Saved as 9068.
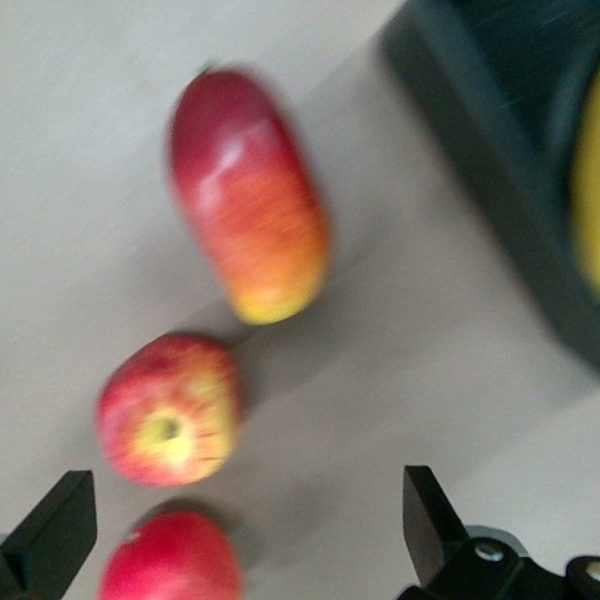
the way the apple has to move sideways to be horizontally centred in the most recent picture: right.
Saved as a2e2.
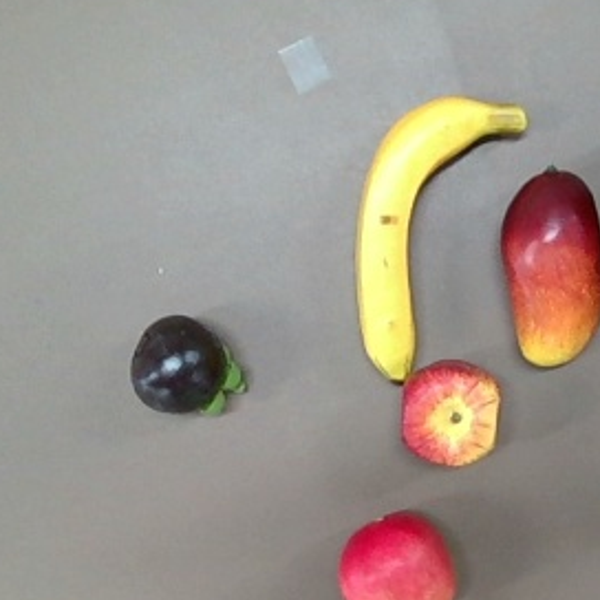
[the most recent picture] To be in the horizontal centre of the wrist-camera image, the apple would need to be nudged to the left.
